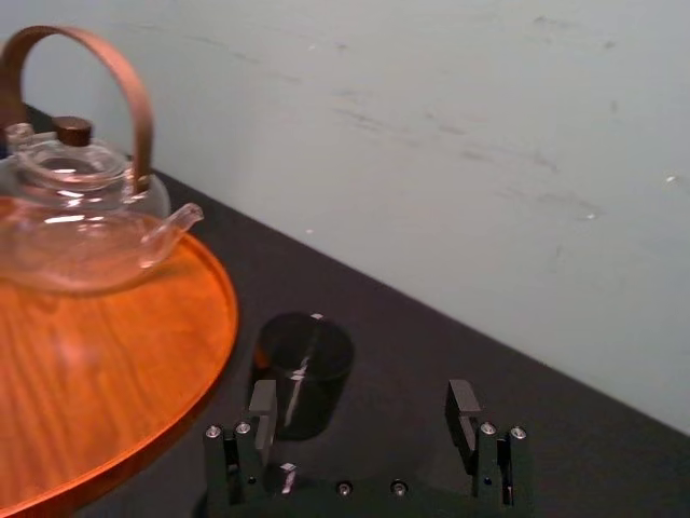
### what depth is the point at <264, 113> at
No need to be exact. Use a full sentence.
From the lens, the point at <264, 113> is about 49 cm away.

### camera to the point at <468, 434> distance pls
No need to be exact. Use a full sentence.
The distance between the camera and the point at <468, 434> comes out to 15 cm.

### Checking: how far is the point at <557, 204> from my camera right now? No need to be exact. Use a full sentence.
Judging by eye, the point at <557, 204> is 40 cm from the camera.

